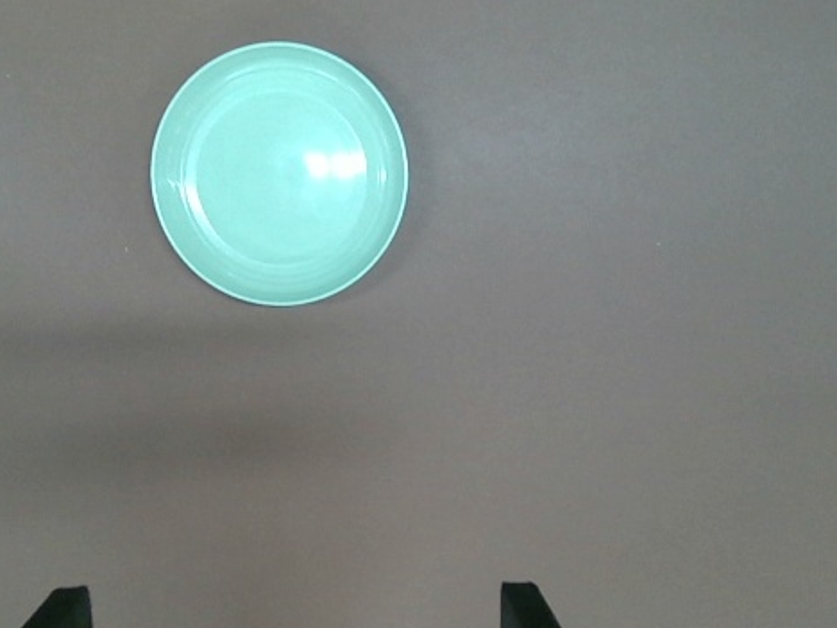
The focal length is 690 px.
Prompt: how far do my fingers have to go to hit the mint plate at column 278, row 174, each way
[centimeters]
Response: left: 3.6 centimeters; up: 14.9 centimeters; forward: 40.8 centimeters

